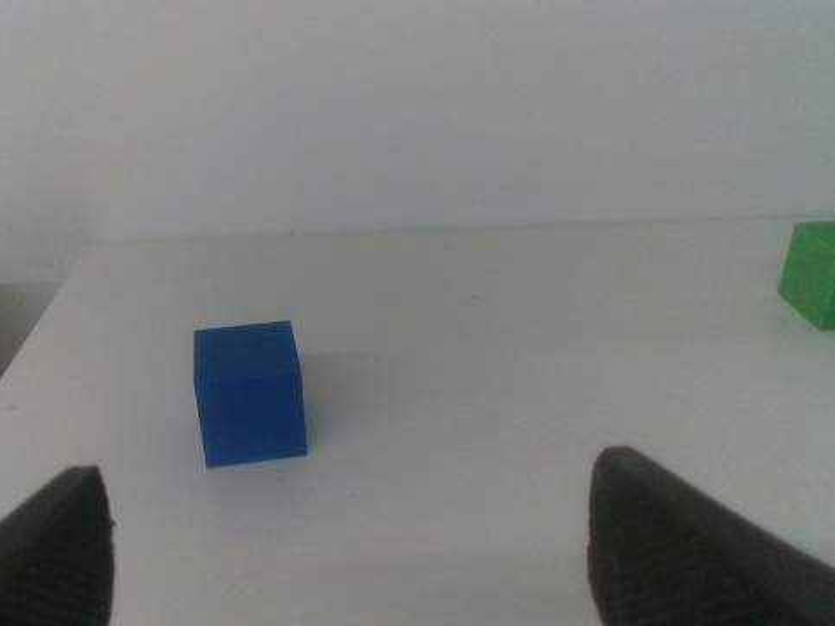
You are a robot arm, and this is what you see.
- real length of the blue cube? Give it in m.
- Roughly 0.067 meters
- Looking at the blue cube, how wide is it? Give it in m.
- Roughly 0.047 meters
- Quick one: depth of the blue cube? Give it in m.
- Roughly 0.360 meters
